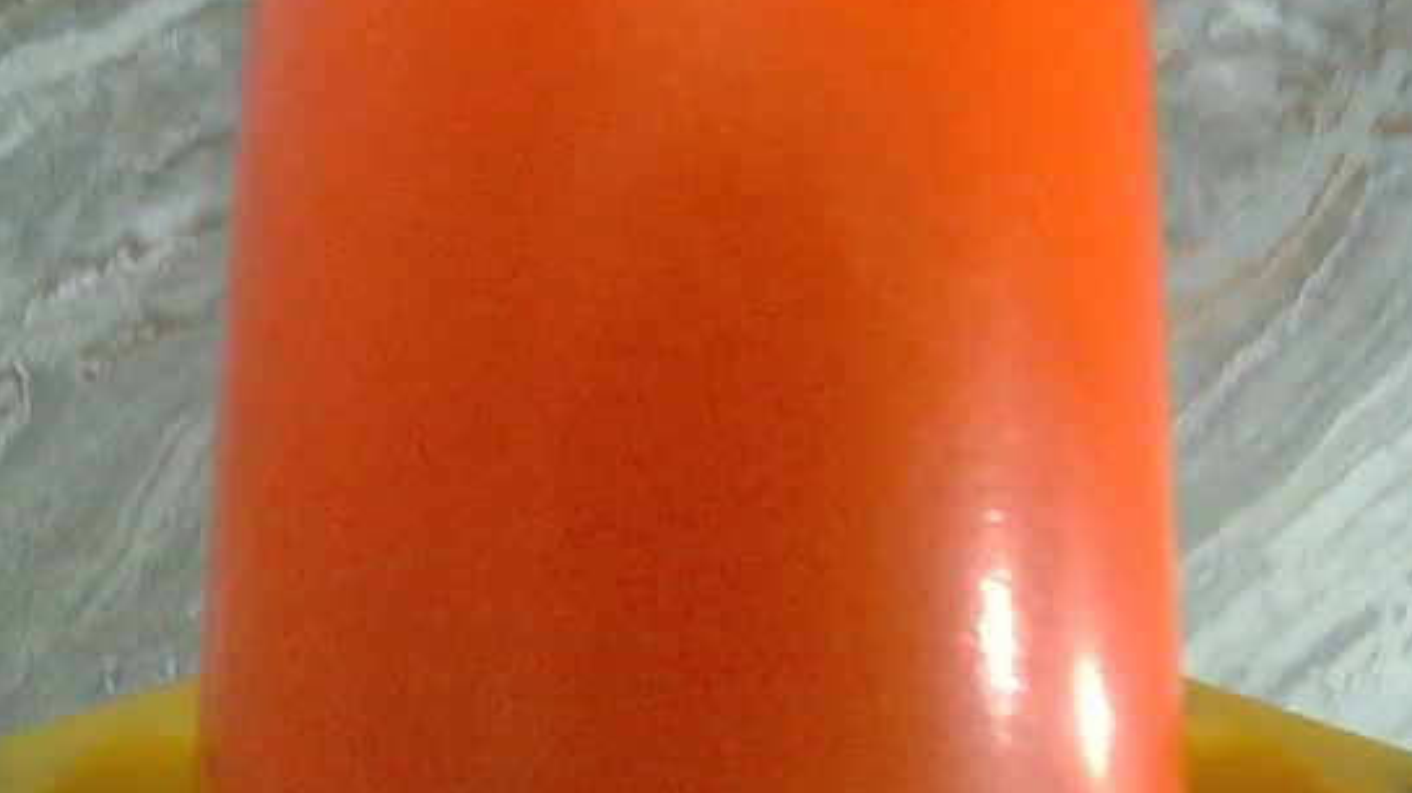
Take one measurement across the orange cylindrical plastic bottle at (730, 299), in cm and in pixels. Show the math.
Physical size ≈ 5.0 cm
Edge pixels: (232, 299), (1158, 299)
Apparent size = 1158 − 232 = 926 px
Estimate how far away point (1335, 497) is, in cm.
14.8
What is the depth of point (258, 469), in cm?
5.2
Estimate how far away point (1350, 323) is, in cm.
15.4
